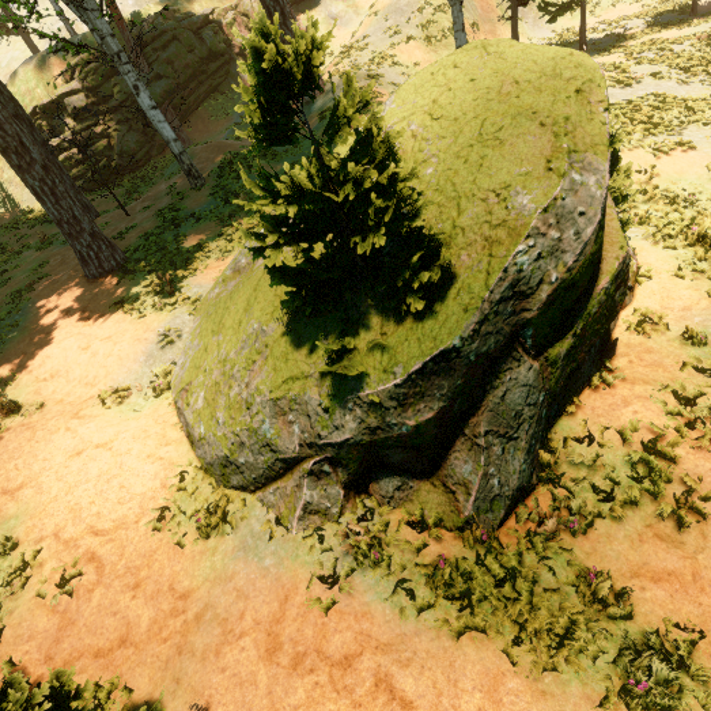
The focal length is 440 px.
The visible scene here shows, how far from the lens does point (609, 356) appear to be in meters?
8.24

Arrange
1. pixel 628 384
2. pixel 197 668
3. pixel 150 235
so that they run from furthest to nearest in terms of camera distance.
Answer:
pixel 150 235
pixel 628 384
pixel 197 668

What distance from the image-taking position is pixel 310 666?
6100mm

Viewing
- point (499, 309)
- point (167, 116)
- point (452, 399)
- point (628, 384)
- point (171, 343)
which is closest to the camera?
point (499, 309)

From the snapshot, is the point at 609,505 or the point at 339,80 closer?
the point at 609,505

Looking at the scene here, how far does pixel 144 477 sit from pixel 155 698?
3983 mm

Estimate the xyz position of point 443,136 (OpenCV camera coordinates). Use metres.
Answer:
(1.48, -3.67, 7.07)

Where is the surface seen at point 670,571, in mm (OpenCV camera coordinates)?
(4340, 2952, 6203)

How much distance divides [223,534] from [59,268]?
15718 millimetres

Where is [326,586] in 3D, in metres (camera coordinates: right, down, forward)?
(-0.43, 3.43, 6.73)

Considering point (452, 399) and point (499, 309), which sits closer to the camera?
point (499, 309)

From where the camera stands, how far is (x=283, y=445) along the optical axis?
736 cm

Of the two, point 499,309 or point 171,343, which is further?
point 171,343

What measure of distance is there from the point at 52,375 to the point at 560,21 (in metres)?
35.2

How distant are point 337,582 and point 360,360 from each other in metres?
3.32

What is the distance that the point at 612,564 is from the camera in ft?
21.0

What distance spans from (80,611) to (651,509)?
9.44 meters

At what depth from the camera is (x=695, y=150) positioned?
11.5 metres

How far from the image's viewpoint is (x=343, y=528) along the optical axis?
7.29m

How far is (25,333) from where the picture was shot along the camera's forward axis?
1472 centimetres

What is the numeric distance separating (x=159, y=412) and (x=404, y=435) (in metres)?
6.77

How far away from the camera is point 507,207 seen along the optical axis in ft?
19.3

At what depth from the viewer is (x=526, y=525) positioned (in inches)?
274
